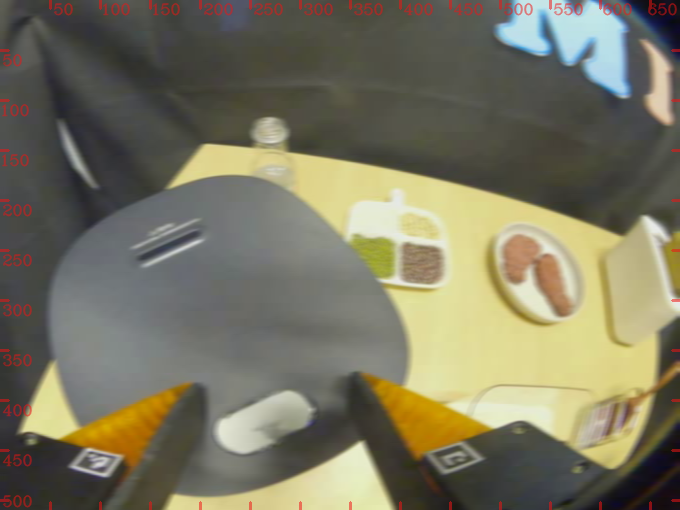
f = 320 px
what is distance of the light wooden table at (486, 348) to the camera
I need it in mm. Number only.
408
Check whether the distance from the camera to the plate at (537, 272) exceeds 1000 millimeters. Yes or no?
no
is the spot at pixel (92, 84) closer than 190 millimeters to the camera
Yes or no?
no
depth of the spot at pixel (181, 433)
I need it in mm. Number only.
98
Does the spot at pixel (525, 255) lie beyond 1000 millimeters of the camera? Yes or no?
no
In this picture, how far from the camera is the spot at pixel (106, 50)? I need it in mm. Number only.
365
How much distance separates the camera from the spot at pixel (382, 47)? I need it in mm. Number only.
436
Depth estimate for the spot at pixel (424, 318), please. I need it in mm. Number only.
428
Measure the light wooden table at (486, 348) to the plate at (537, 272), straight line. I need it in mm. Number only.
206
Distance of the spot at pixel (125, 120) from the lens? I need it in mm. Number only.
519
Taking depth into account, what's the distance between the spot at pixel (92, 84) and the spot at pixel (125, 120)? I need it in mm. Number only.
134
